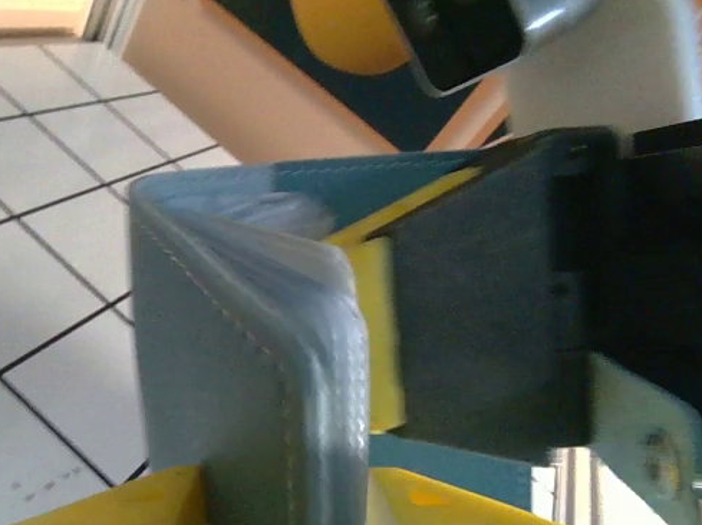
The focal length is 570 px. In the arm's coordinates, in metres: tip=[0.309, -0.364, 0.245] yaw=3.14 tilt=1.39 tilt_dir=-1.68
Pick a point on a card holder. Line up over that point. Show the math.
Card holder: pixel (236, 359)
Going straight down, the gripper lands: below the image
Offset right in the image ≈ -0.021 m
Offset up in the image ≈ 0.001 m
Image right, in the arm's axes = (cos(yaw), sin(yaw)) = (cos(3.14), sin(3.14)) = (-1.000, 0.002)
Image up, in the arm's axes = (-sin(yaw), cos(yaw)) = (-0.002, -1.000)
Move = offset right × image right + offset up × image up = -0.021 × (-1.000, 0.002) + 0.001 × (-0.002, -1.000) = (0.021, -0.001) m
Target = tip + move = (0.309, -0.364) + (0.021, -0.001) = (0.330, -0.365) m
Distance to move = √(0.021² + (-0.001)²) = 0.021 m
Already lined up (within 0.02 m)? 0.021 ≥ 0.02, so no
